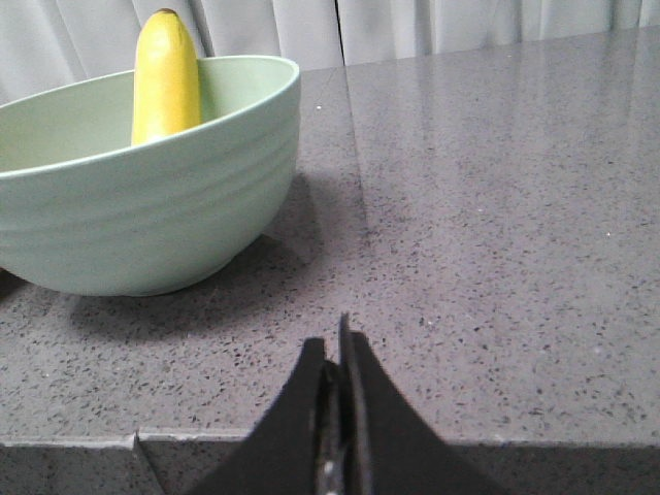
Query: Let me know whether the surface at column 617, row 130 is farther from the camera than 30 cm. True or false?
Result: true
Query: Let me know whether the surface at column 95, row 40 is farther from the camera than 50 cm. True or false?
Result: true
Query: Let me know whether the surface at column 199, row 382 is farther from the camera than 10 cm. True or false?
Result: true
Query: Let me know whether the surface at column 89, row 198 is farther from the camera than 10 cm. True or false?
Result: true
